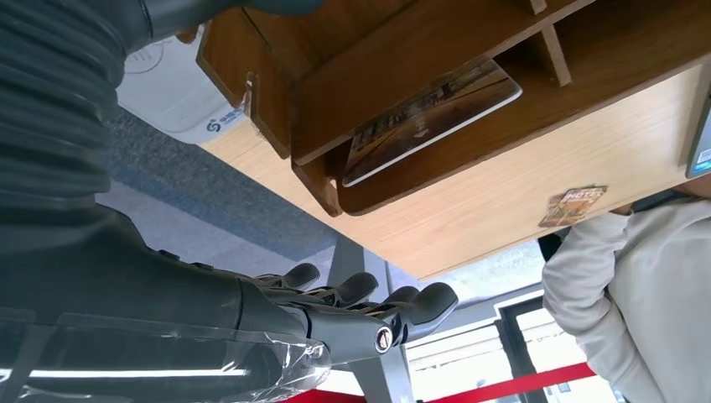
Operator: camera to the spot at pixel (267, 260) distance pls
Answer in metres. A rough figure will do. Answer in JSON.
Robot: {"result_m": 2.14}
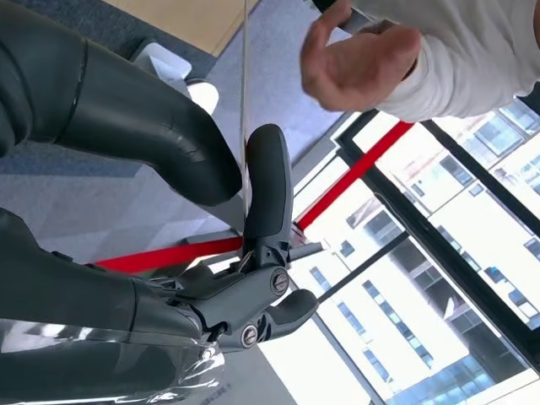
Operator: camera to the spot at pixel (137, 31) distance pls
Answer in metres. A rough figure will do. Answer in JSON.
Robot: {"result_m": 1.37}
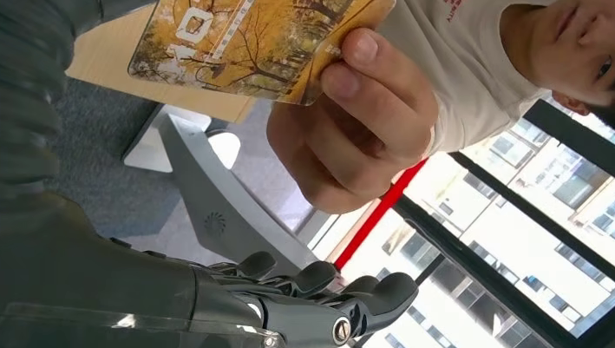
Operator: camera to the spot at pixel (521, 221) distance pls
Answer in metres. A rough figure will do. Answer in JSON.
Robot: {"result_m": 3.31}
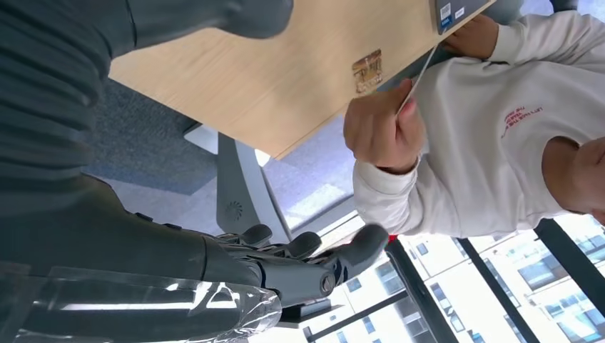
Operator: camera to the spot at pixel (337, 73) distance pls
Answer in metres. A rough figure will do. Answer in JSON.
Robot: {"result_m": 0.50}
